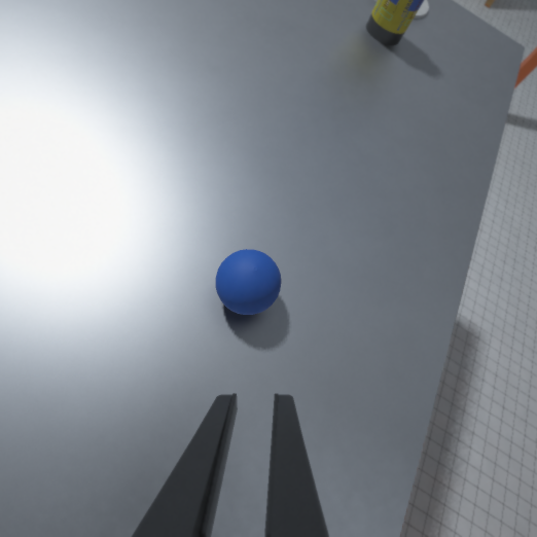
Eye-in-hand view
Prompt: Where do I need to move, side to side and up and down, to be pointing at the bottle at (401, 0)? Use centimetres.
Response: Right 12.9 cm / up 22.9 cm.

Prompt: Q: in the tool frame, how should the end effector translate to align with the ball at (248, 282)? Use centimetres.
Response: Left 1.3 cm / up 0.2 cm.

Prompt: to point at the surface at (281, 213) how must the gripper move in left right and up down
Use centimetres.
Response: Right 0.3 cm / up 2.6 cm.

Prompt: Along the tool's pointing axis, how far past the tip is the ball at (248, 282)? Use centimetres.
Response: 9.2 cm.

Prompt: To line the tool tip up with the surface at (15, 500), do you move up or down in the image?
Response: Down.

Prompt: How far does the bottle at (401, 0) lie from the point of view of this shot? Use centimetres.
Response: 37.6 cm.

